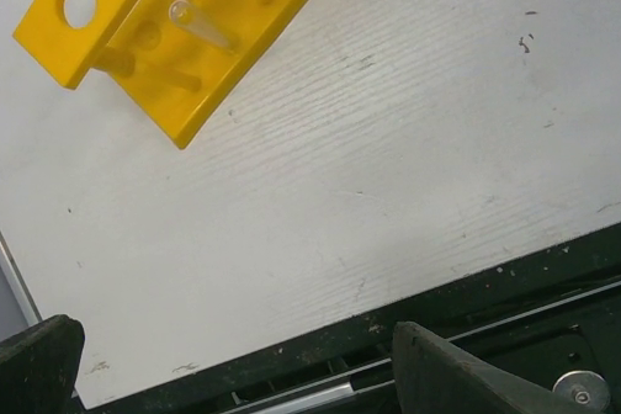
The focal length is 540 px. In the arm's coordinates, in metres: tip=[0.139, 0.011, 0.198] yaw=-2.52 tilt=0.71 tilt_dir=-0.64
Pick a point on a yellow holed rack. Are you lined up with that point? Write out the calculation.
Yellow holed rack: at (184, 26)
Where the gripper would land if lowered vertically: (328, 234)
Offset right in the image ≈ -0.059 m
Offset up in the image ≈ 0.106 m
Image right, in the arm's axes = (cos(yaw), sin(yaw)) = (cos(-2.52), sin(-2.52)) = (-0.813, -0.582)
Image up, in the arm's axes = (-sin(yaw), cos(yaw)) = (0.582, -0.813)
Move = offset right × image right + offset up × image up = -0.059 × (-0.813, -0.582) + 0.106 × (0.582, -0.813) = (0.110, -0.052) m
New position = tip + move = (0.139, 0.011) + (0.110, -0.052) = (0.249, -0.041) m
Distance to move = √(0.110² + (-0.052)²) = 0.122 m
Lined up (within 0.02 m)? 0.122 ≥ 0.02, so no
